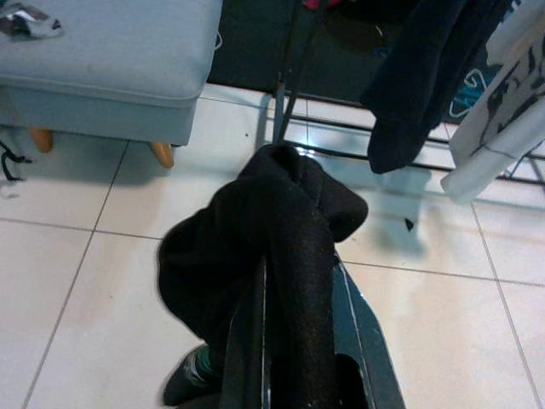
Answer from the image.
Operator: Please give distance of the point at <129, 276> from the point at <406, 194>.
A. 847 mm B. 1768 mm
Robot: A.
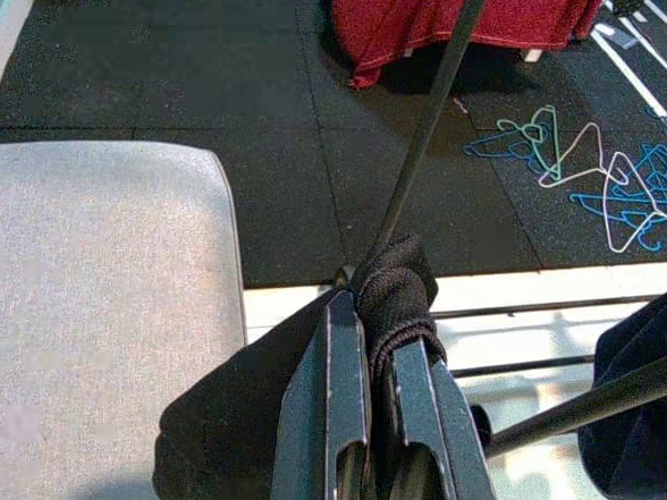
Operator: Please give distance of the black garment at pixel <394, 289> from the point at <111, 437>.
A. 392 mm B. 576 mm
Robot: A.
